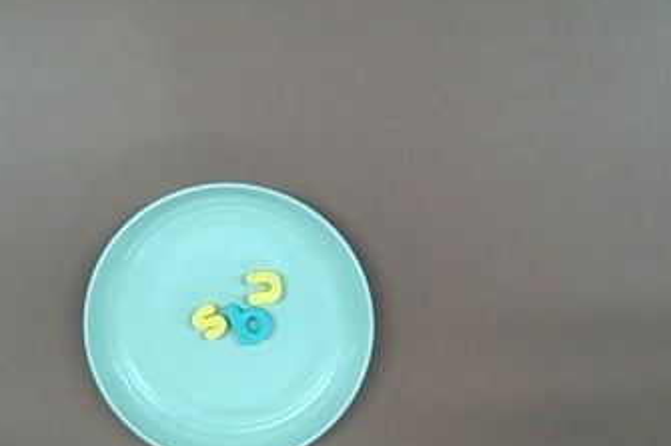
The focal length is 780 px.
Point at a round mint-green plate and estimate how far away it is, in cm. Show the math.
Location: (221, 403)
Edge pixels: (85, 326), (373, 326)
Span in the image = 373 - 85 = 288 px
Real span ≈ 19.9 cm
Distance from the camera = focal length * real span / span in the image = 780 * 19.9 / 288 = 53.9 cm
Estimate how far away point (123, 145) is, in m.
0.545
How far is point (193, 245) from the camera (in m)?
0.546
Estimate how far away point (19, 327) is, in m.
0.558
